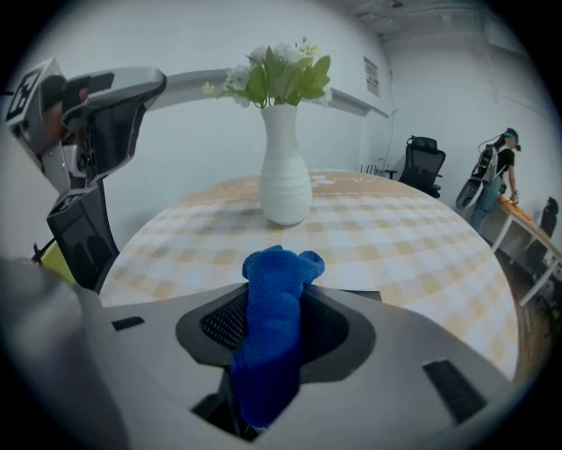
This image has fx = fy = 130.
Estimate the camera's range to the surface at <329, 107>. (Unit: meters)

1.165

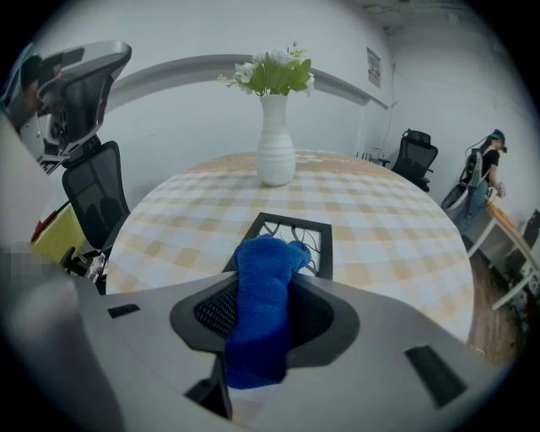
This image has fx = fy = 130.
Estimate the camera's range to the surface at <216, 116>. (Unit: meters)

0.855

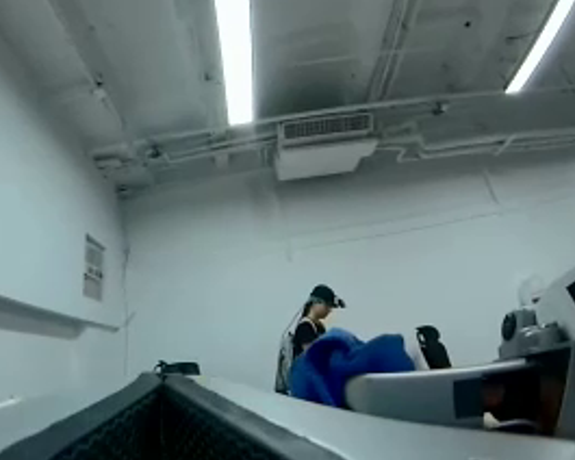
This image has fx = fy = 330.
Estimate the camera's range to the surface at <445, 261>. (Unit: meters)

3.661

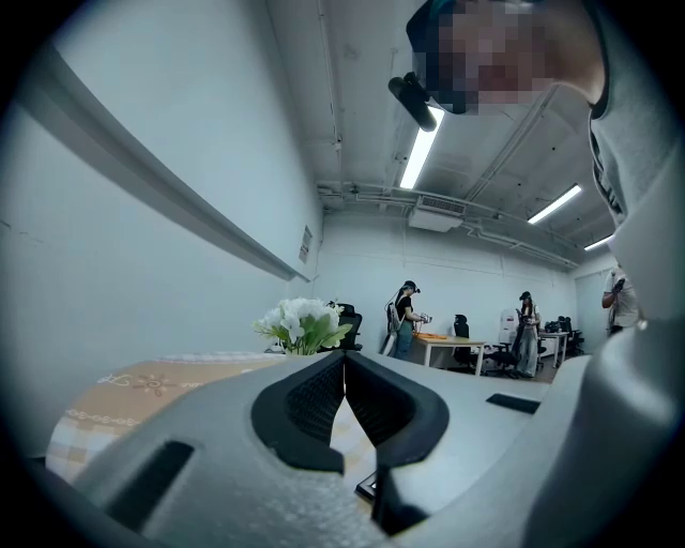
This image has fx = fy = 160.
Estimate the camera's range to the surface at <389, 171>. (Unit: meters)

2.232

